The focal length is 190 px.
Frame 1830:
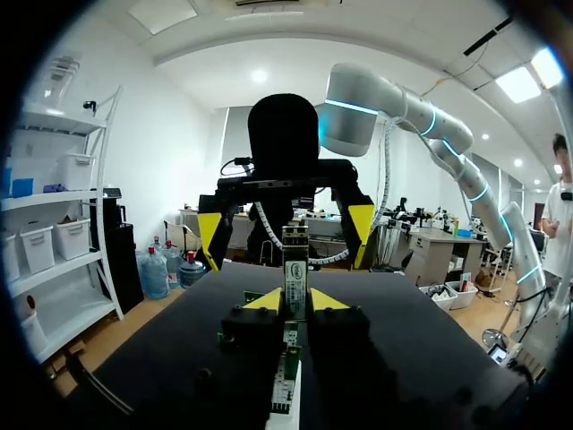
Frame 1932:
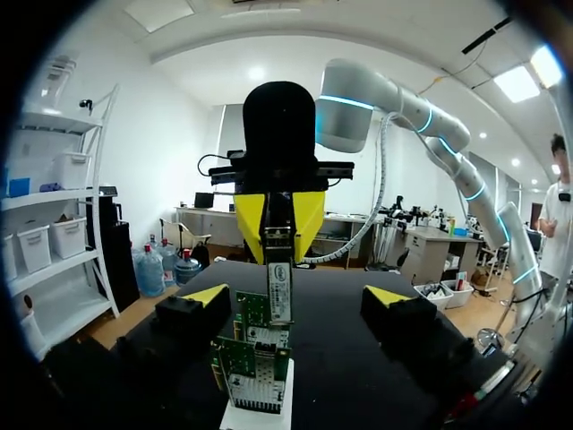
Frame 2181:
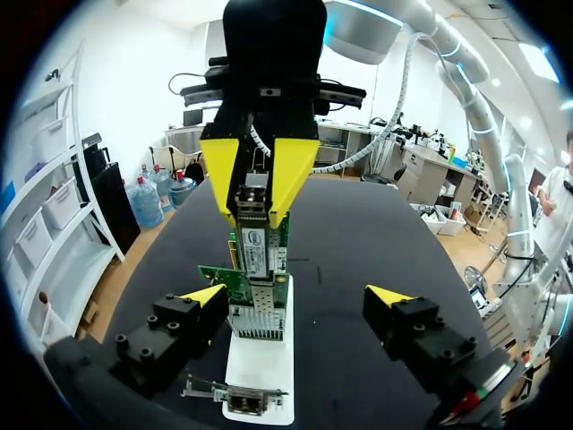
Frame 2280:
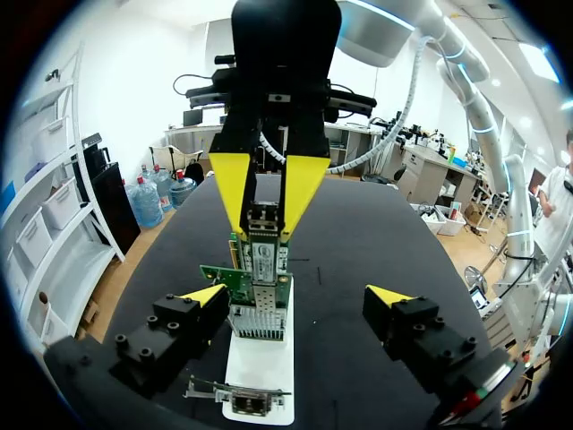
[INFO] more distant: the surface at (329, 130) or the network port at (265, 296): the surface at (329, 130)
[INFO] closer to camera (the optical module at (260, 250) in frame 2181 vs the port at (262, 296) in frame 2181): the optical module
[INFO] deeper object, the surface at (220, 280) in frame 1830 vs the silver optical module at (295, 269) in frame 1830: the surface at (220, 280) in frame 1830
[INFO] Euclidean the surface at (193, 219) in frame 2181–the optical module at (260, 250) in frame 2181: 37.0 centimetres
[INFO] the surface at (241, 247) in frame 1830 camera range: 315.0 centimetres
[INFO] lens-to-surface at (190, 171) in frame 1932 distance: 262.2 centimetres
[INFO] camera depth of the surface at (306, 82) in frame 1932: 206.7 centimetres
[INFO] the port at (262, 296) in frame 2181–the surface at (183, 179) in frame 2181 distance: 160.2 centimetres
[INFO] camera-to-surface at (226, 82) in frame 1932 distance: 201.3 centimetres
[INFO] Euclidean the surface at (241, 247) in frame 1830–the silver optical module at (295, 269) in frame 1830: 322.0 centimetres
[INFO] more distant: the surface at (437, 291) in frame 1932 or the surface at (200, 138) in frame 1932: the surface at (200, 138) in frame 1932
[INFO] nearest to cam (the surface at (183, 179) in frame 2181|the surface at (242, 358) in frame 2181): the surface at (242, 358) in frame 2181
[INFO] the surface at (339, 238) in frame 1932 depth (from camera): 259.1 centimetres
